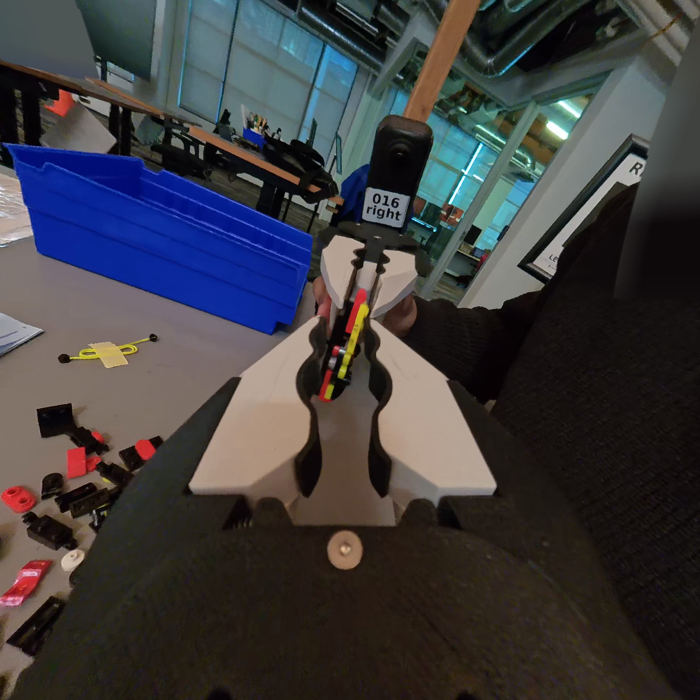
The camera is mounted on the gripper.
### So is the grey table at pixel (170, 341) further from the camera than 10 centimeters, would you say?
yep

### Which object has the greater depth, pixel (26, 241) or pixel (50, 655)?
pixel (26, 241)

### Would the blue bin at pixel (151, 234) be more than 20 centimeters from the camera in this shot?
yep

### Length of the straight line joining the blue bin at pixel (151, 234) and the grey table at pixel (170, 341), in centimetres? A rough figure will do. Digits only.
12

